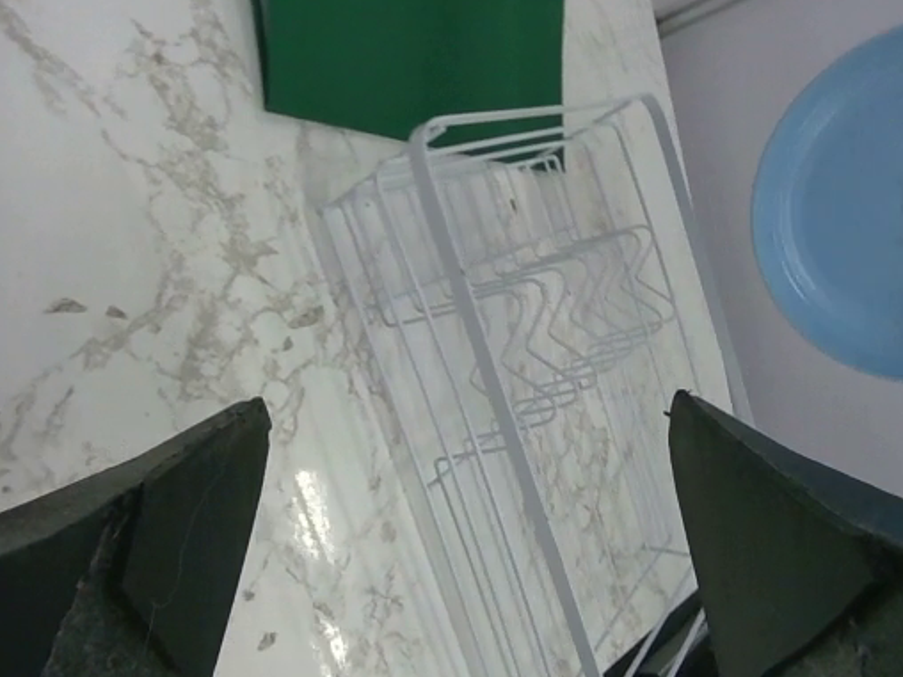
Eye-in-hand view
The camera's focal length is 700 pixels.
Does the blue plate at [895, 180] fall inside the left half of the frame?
no
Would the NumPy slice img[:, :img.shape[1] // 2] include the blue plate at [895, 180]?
no
